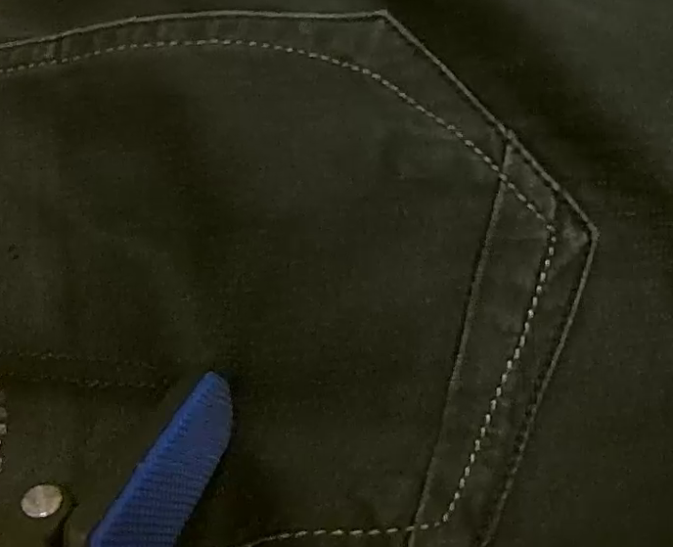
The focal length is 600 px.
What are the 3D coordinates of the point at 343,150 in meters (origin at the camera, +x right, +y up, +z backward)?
(0.001, 0.026, -0.125)

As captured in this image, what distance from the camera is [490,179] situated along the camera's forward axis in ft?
0.40

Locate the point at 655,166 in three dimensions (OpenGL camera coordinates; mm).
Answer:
(70, 23, -119)

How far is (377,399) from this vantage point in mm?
119

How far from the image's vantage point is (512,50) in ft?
0.41

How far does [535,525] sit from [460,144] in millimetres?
82

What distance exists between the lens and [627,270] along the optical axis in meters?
0.12

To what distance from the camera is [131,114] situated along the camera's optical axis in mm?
132

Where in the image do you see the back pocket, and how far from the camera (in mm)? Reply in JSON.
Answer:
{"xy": [237, 274], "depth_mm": 125}

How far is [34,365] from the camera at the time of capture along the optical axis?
5.13 inches

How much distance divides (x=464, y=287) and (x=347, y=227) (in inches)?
1.04

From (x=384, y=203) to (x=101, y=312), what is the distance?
0.219 feet

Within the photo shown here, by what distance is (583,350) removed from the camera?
0.385 feet

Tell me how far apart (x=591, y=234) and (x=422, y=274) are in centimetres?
3.7

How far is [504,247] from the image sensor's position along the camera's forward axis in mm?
121
